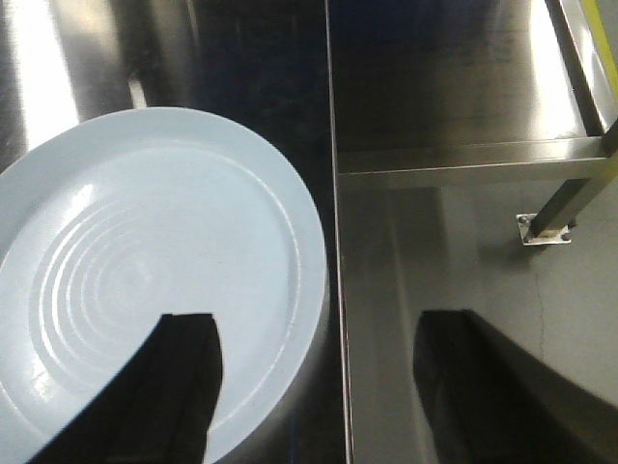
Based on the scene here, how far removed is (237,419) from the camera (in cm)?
19.9

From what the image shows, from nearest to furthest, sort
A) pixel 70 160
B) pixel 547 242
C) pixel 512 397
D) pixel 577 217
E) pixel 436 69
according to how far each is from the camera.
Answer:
pixel 512 397
pixel 70 160
pixel 436 69
pixel 547 242
pixel 577 217

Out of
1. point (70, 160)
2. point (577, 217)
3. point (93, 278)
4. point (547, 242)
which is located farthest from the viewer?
point (577, 217)

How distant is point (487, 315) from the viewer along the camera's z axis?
98.8cm

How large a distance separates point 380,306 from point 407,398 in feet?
0.60

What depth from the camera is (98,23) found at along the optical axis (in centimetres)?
33.1

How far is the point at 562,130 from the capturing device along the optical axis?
28.50 inches

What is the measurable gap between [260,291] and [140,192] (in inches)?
3.45

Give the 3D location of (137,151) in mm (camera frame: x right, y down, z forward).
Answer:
(-96, -35, 268)

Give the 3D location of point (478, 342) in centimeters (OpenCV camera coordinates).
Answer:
(3.3, 2.6, 9.8)

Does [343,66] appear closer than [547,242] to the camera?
Yes

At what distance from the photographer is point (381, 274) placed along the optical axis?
3.417ft

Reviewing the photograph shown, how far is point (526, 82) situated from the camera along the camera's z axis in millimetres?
777

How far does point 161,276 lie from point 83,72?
0.16 meters

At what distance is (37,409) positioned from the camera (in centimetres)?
21.3

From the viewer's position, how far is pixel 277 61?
0.30 metres

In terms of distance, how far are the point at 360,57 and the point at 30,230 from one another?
690mm

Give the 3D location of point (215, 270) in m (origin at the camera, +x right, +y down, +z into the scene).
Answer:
(-0.047, 0.027, 0.239)

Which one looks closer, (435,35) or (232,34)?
(232,34)

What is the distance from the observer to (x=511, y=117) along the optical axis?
2.451 feet

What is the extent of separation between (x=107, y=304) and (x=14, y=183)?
0.08 metres

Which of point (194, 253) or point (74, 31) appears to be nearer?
point (194, 253)

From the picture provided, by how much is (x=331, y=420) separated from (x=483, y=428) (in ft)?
0.47
